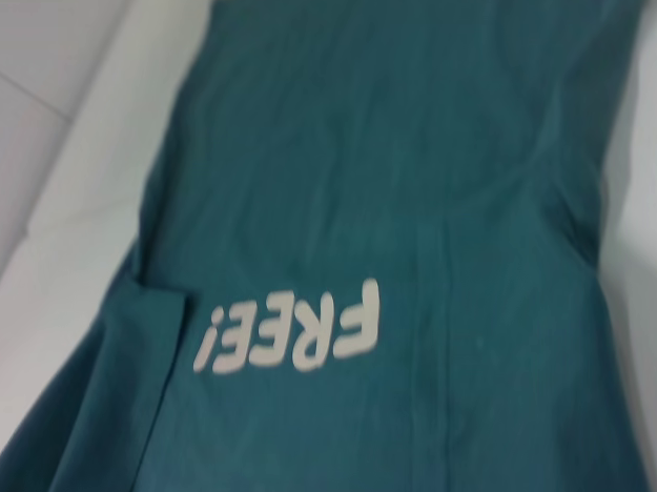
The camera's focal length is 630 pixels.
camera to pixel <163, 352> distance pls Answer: 53.0 centimeters.
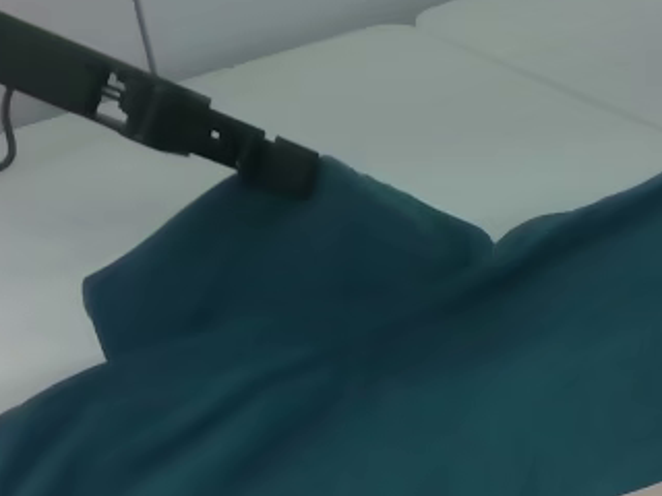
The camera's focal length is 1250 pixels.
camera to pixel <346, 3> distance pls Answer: 88.7 centimeters.
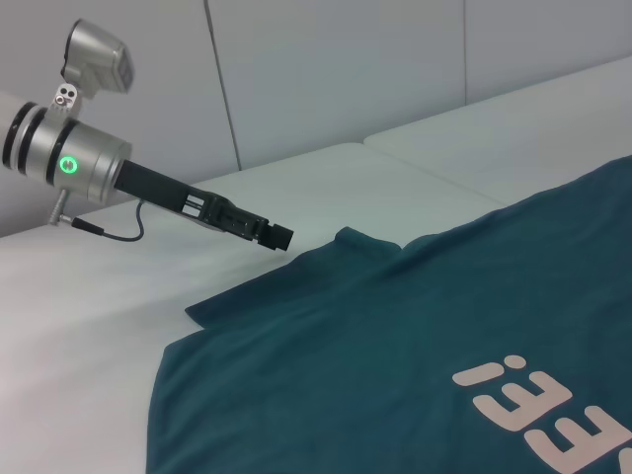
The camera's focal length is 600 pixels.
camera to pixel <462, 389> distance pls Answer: 38.5 centimeters.
